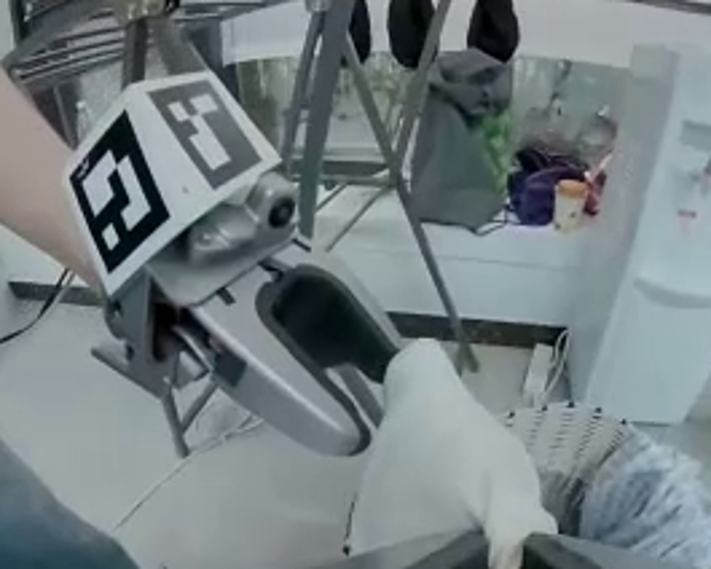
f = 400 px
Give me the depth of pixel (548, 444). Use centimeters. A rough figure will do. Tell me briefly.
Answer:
The camera is separated from pixel (548, 444) by 49 centimeters.
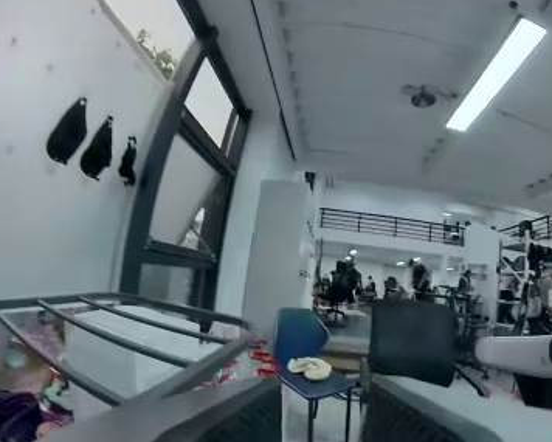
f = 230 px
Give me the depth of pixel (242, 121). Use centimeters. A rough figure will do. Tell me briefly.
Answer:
The camera is separated from pixel (242, 121) by 227 centimeters.
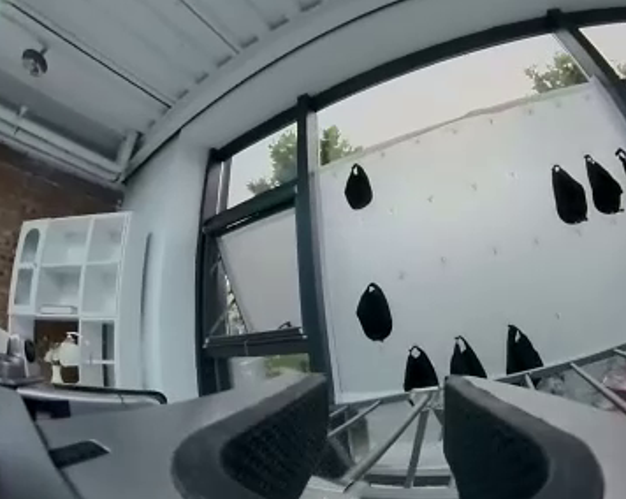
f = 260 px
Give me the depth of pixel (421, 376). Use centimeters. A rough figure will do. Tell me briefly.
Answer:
The camera is separated from pixel (421, 376) by 93 centimeters.
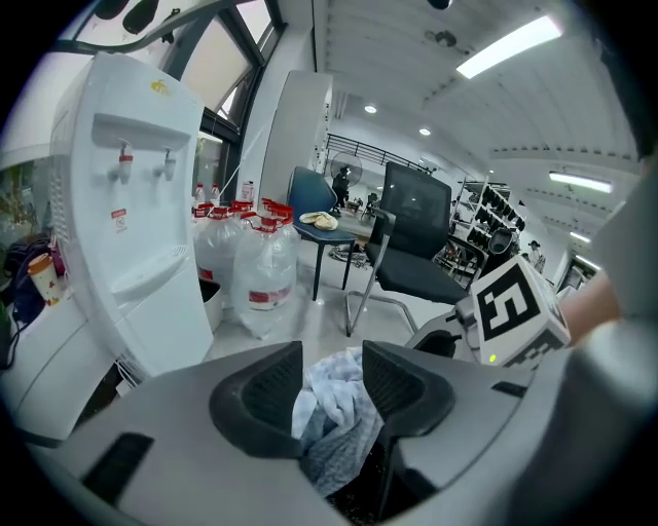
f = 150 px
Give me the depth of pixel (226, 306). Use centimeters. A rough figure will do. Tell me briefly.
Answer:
The camera is separated from pixel (226, 306) by 67 centimeters.
